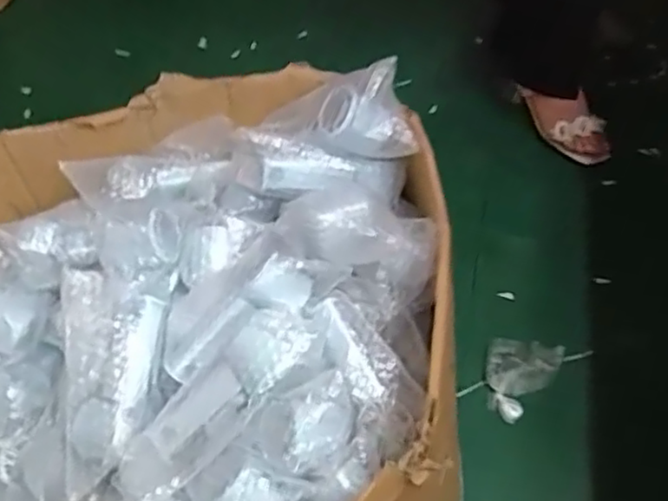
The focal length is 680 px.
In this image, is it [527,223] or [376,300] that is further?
[527,223]

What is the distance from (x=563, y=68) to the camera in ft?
4.517

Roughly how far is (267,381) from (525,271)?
0.585 metres

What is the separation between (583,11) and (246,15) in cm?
84.0

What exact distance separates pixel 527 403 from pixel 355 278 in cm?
33.6

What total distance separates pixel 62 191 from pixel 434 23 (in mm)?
1016

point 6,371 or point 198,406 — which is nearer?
point 198,406

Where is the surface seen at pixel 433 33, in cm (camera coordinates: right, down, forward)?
(22.3, -48.8, 152.1)

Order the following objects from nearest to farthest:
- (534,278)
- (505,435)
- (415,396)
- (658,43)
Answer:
(415,396), (505,435), (534,278), (658,43)

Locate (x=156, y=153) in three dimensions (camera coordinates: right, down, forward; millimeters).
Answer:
(-201, -110, 767)

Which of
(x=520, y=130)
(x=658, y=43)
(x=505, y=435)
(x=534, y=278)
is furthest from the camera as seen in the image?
(x=658, y=43)

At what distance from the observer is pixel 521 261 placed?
1.053 meters

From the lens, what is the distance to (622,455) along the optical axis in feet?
2.770

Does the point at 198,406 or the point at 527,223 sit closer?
the point at 198,406

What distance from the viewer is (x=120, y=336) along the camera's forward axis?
626mm

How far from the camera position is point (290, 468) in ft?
1.798

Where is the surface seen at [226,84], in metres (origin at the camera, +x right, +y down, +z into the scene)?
(-0.118, -0.183, 0.745)

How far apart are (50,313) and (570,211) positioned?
2.494 feet

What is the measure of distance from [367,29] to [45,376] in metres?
1.159

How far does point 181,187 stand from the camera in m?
0.777

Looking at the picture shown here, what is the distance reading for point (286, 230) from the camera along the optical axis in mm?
646

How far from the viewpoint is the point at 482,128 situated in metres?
1.156

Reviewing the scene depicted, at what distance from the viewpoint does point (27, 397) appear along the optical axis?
681 mm
